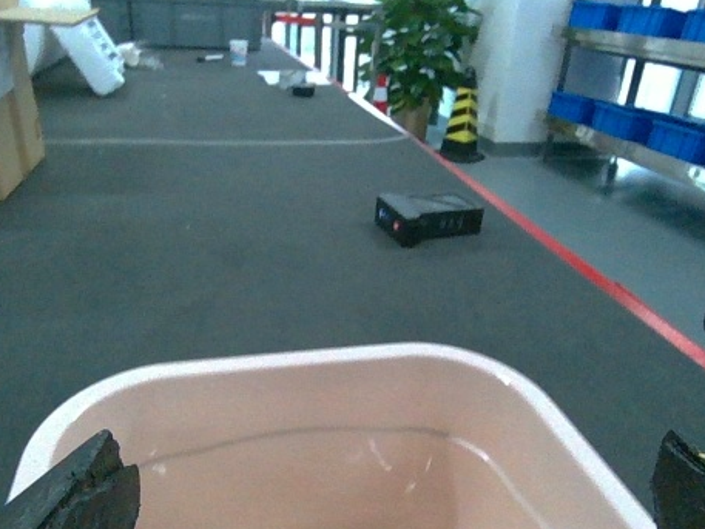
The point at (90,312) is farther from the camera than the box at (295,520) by 314mm.
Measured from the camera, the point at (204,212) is 937mm away.
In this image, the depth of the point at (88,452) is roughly 88mm.
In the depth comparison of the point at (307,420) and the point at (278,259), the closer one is the point at (307,420).
